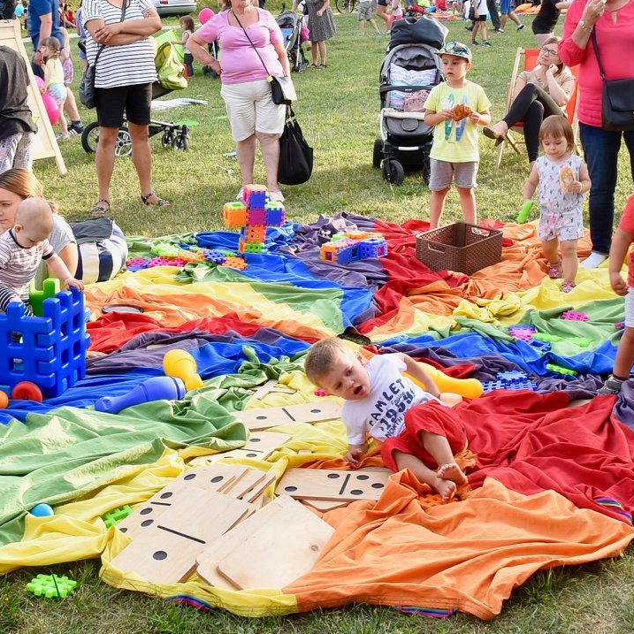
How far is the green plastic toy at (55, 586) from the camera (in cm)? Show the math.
Edges: (25, 585), (78, 585)
Real span ≈ 18.6 cm
Apparent span = 78 - 25 = 53 px
Focal length ≈ 1050 px
Depth = focal length · real span / apparent span = 1050 · 18.6 / 53 = 368.5 cm
